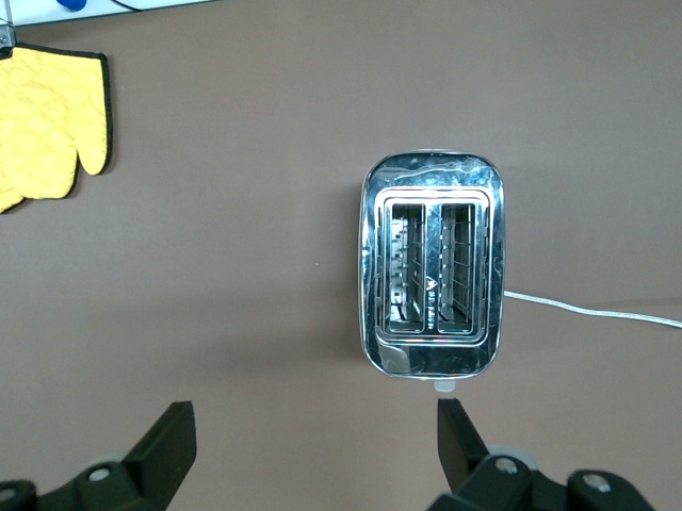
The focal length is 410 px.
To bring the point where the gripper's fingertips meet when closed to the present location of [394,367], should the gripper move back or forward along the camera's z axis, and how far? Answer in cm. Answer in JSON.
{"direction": "forward", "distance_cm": 28.4}

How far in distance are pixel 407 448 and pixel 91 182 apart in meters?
0.65

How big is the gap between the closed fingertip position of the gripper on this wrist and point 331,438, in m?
0.53

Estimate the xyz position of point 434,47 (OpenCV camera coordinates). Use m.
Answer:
(0.132, -0.305, 0.595)

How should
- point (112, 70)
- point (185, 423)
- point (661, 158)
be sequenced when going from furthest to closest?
point (112, 70) > point (661, 158) > point (185, 423)

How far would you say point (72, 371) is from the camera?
2.175ft

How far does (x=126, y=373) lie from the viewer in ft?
2.16

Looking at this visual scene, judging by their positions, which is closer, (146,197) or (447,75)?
(447,75)

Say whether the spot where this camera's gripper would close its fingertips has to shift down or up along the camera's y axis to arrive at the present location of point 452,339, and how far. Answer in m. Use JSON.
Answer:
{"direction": "down", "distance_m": 0.028}

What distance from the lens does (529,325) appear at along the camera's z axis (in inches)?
24.05

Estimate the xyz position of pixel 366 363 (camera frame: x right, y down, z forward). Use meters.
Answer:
(0.034, 0.163, 0.631)

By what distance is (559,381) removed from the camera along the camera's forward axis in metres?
0.61

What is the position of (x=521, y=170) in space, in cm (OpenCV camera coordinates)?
(25.9, -12.6, 59.8)

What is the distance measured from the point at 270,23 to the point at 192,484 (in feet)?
2.40

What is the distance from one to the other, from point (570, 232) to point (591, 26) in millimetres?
293

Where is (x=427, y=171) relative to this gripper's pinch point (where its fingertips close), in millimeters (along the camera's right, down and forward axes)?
(99, -149, 266)

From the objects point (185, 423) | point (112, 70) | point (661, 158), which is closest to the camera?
point (185, 423)

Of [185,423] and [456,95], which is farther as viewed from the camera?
[456,95]

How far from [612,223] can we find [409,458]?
0.46 meters

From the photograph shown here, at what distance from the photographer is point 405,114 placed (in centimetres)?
60.4

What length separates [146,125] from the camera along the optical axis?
63.1cm

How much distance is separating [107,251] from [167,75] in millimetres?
291

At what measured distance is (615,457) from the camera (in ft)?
2.02

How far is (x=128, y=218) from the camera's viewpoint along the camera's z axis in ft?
2.11

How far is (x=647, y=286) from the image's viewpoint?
59.6 centimetres

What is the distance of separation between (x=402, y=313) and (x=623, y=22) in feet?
1.70
